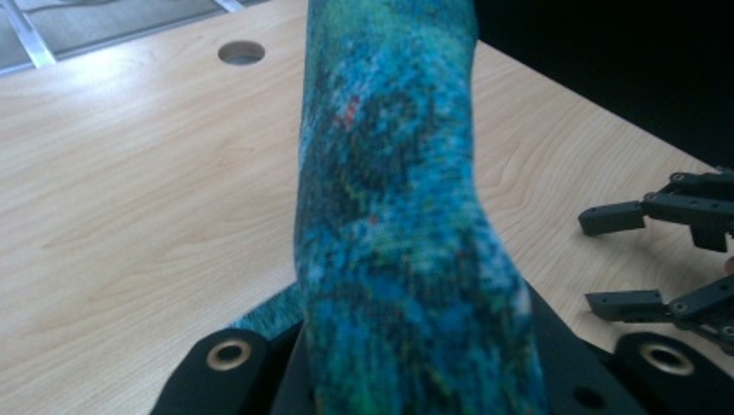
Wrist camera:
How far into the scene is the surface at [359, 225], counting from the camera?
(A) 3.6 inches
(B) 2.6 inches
B
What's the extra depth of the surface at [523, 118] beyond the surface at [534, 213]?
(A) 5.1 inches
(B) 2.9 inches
B
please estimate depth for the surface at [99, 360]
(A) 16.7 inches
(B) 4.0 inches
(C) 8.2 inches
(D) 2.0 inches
C
